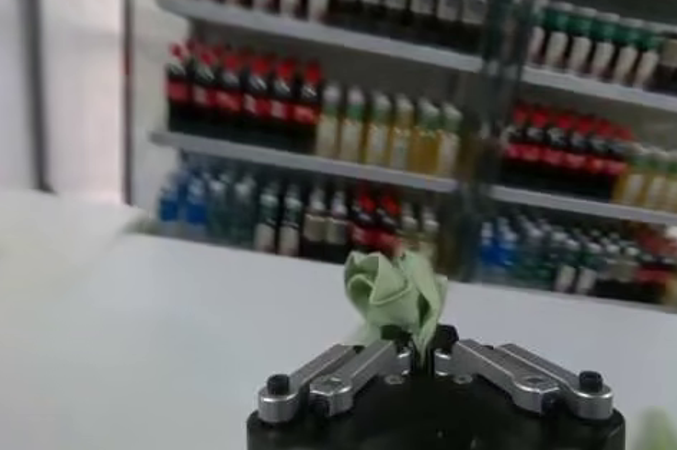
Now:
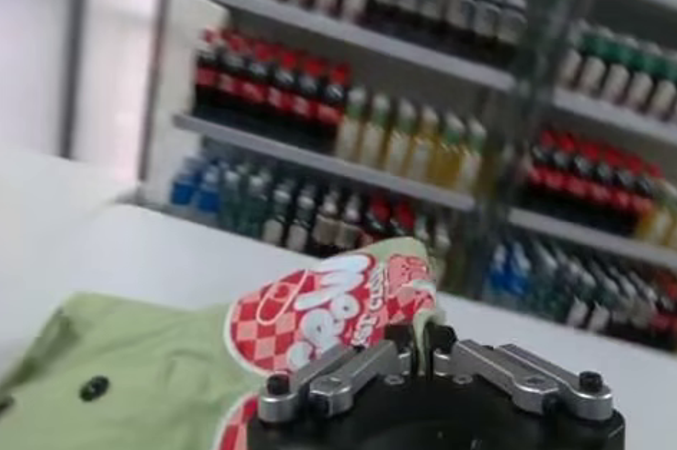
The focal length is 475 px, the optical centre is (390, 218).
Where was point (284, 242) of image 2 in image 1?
[277, 245]
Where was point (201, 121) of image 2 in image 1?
[179, 135]
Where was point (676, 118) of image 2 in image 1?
[639, 81]
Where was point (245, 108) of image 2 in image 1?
[222, 117]
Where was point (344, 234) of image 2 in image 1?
[335, 229]
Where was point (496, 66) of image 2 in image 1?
[465, 50]
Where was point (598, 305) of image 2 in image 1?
[584, 268]
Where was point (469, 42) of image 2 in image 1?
[435, 29]
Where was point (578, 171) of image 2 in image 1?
[552, 142]
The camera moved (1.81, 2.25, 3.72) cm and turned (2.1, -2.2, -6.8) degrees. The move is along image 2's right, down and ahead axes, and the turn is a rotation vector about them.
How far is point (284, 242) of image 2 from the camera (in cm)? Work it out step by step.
Same point in image 1: (277, 245)
Lens distortion: small
With the camera's turn undone = (277, 245) rotated by (-2.1, 2.2, 6.8) degrees = (292, 250)
Parallax in x = 292 - 284 = 8 px, too small to triangulate
Depth ≈ 146.3 cm
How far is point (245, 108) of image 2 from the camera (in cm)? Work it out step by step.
Same point in image 1: (222, 117)
Lens distortion: small
With the camera's turn undone = (222, 117) rotated by (-2.1, 2.2, 6.8) degrees = (255, 118)
Parallax in x = 255 - 245 = 10 px
Pixels from centre = 255 - 390 = -135 px
Depth = (focal length × move right - pixels from centre × move ahead) / parallax = (475 × 1.81 - (-135) × 3.72) / 10 = (859.75 - (-502.2)) / 10 = 1361.95 / 10 = 136.2 cm
